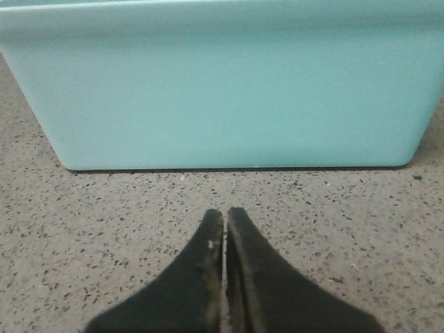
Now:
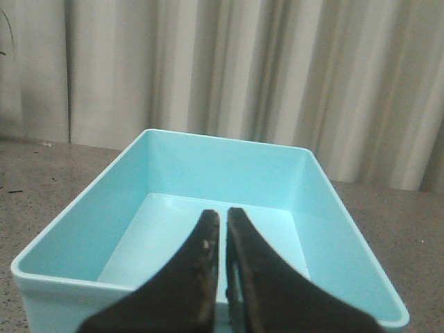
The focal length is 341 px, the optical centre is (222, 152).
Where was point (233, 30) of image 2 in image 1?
out of view
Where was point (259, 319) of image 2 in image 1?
on the gripper
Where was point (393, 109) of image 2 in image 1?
out of view
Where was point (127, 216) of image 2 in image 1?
hidden
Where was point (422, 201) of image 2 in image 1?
out of view
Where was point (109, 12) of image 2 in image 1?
out of view
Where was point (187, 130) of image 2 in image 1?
out of view
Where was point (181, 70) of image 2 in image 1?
out of view
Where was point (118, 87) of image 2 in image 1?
out of view
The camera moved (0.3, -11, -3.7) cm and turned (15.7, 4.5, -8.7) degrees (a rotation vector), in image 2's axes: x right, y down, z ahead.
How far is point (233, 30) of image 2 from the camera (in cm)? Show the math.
In image 1: out of view, so can't triangulate
Depth by eye ≈ 62.6 cm
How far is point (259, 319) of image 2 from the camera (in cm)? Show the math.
In image 1: it moves with the camera, so can't triangulate
Depth by eye ≈ 6.0 cm
